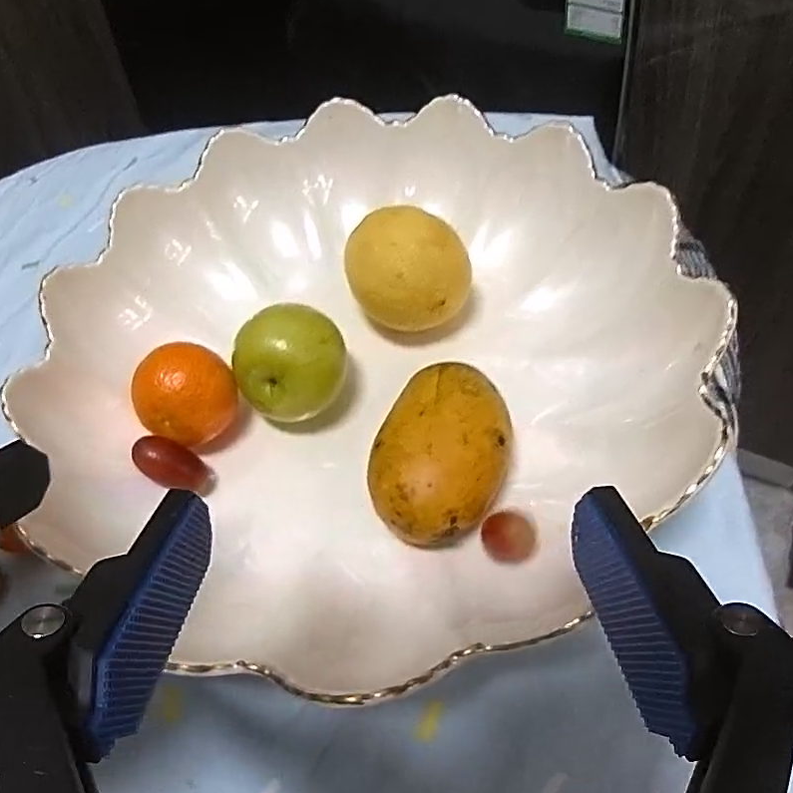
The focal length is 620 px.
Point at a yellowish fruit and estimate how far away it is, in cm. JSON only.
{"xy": [406, 263], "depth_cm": 25.1}
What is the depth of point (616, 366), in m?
0.242
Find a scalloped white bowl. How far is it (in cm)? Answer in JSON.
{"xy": [599, 344], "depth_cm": 25.3}
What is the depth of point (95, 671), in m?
0.065
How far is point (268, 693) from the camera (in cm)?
19.3
